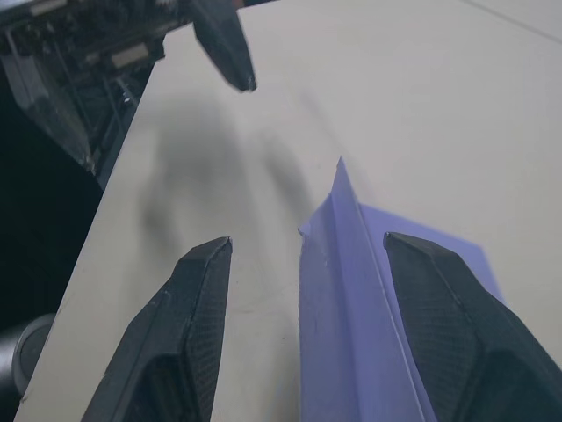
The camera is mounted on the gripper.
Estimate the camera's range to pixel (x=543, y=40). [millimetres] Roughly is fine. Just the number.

294

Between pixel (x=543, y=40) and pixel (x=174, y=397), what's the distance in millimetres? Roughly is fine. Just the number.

383

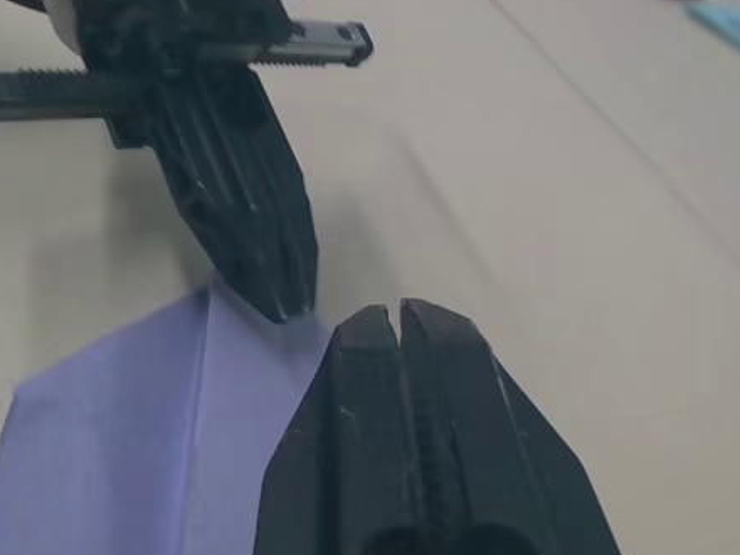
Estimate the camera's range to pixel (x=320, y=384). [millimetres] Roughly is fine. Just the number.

78

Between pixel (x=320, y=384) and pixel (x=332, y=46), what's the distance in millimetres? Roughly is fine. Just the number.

171

